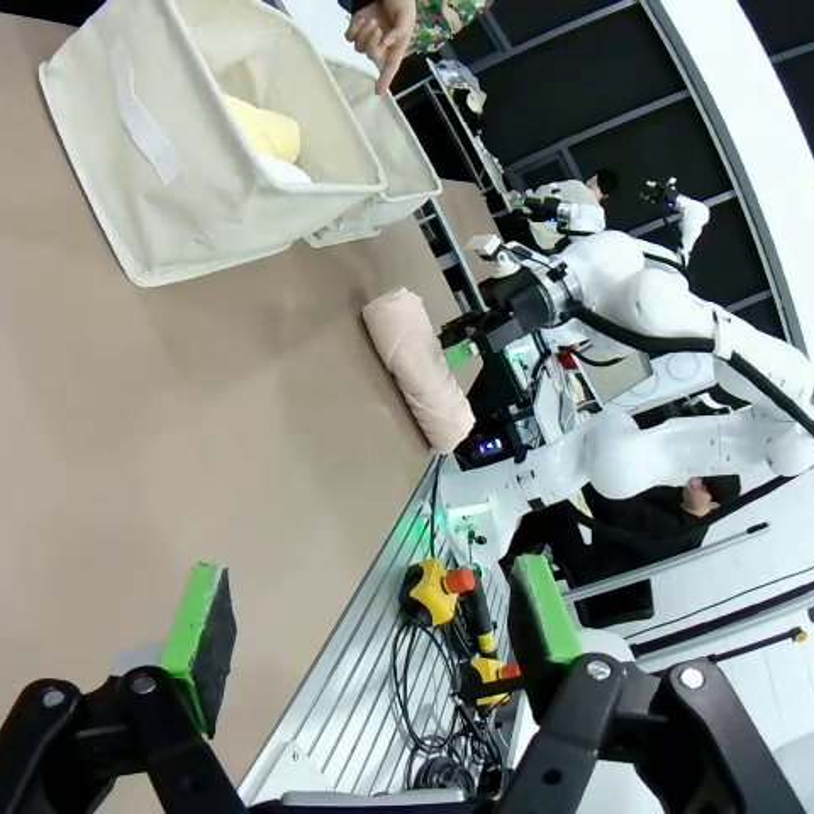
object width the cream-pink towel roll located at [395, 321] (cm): 6.6
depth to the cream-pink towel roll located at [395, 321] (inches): 29.4
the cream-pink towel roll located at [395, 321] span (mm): 212
